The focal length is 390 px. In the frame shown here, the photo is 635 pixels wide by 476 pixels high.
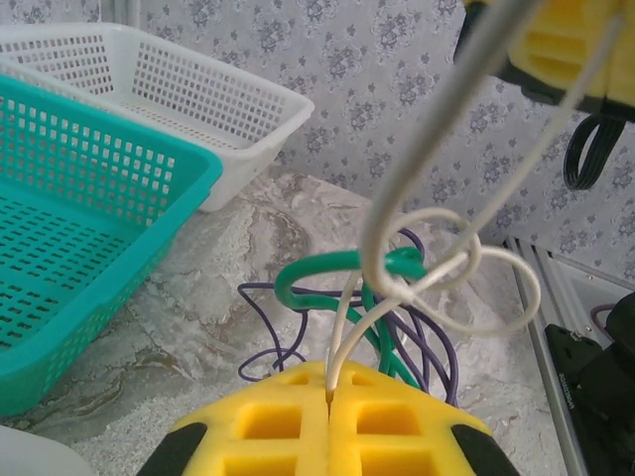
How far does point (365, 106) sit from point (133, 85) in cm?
37.5

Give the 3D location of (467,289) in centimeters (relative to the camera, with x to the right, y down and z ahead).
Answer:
(18.8, 6.5, 50.3)

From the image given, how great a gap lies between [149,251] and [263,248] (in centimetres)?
20.4

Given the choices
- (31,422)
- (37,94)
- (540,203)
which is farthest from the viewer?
(540,203)

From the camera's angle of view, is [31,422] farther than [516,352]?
No

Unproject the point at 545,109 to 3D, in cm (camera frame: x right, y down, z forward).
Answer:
(32.2, -18.7, 55.7)

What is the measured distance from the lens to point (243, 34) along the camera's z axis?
60.3 centimetres

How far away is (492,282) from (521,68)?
50.0 cm

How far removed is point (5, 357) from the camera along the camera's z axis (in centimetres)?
16.8

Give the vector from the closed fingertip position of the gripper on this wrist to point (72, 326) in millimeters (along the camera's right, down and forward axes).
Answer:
(-124, 8, 96)

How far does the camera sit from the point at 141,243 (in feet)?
0.806

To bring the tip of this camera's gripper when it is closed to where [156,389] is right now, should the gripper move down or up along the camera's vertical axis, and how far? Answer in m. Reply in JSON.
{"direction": "down", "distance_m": 0.075}

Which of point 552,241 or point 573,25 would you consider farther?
point 552,241

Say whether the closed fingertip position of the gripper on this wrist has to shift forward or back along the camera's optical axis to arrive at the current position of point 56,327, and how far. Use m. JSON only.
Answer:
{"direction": "forward", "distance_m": 0.092}

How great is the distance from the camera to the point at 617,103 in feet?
0.265

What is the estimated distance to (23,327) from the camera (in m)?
0.285

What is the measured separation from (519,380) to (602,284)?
0.348 meters

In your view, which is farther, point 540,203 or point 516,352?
point 540,203

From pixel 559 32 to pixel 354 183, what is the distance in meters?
0.628

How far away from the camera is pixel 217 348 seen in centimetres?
32.5

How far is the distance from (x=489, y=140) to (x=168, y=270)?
0.500 m

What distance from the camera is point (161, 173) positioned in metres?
0.369

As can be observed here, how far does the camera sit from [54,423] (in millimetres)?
245

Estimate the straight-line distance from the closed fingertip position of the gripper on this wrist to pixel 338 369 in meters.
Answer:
0.014

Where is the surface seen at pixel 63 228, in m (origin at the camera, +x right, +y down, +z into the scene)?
(-0.249, -0.010, 0.372)

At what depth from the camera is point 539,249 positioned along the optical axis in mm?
657

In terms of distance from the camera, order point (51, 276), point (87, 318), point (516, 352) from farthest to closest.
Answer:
point (516, 352) → point (51, 276) → point (87, 318)
